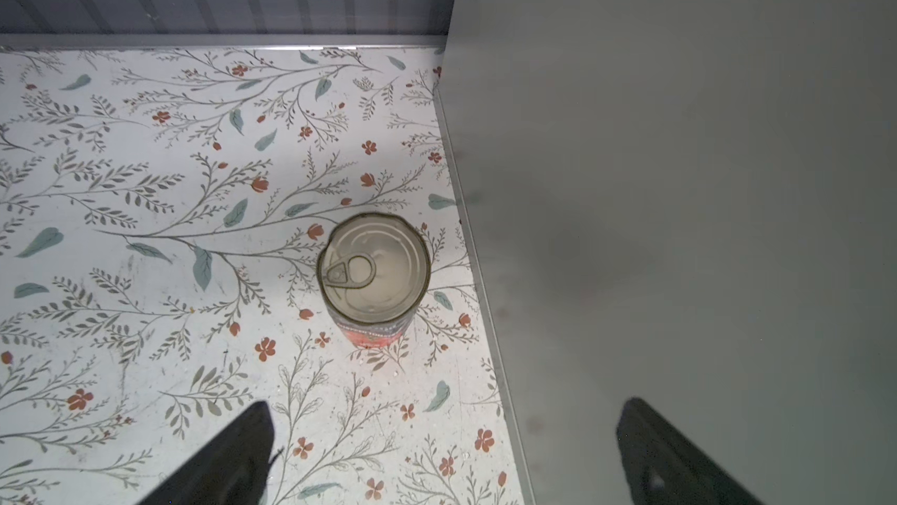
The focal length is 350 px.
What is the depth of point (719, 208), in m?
0.113
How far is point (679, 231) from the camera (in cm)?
12.8
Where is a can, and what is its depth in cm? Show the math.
Pixel: (373, 264)
Opposite edges: (320, 252), (420, 302)
Apparent size = sqrt((420 - 320)^2 + (302 - 252)^2) = 112 px
Physical size: about 7.2 cm
Distance from the camera = focal length * physical size / apparent size = 350 * 7.2 / 112 = 22.5 cm
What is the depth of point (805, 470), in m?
0.099
